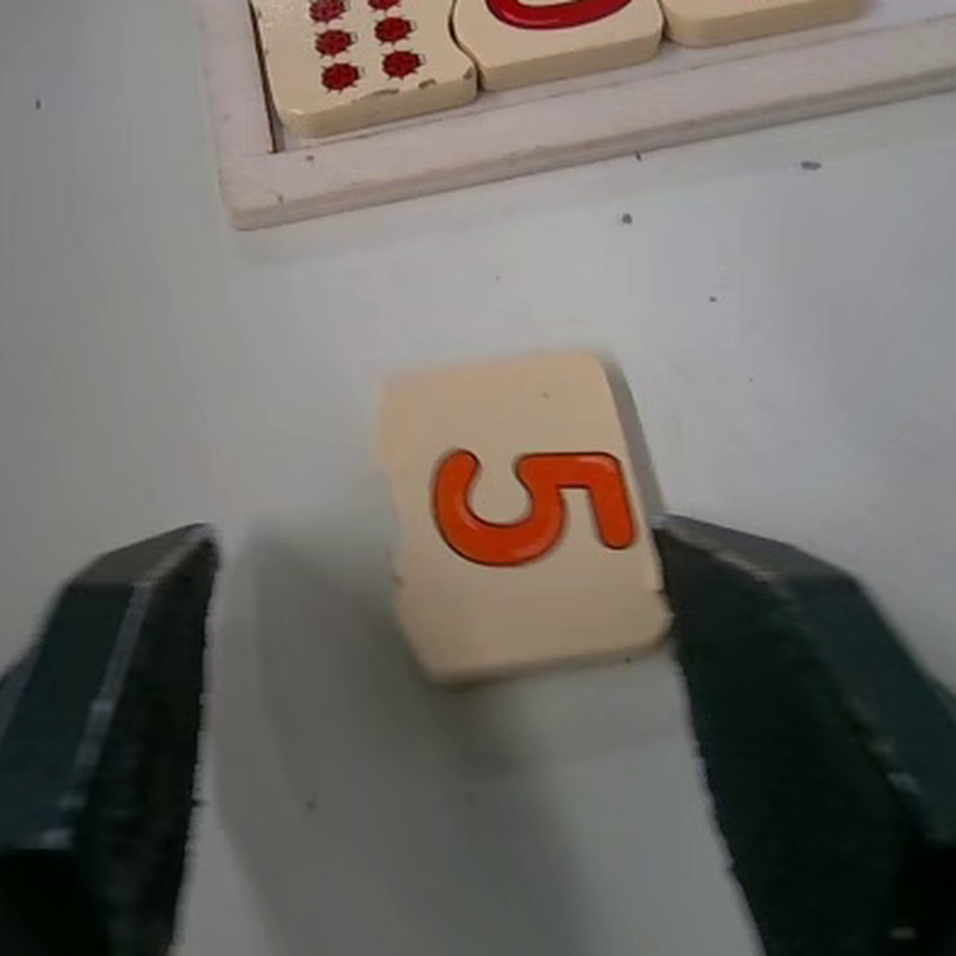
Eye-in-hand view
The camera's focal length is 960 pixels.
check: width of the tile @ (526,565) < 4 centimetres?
Yes
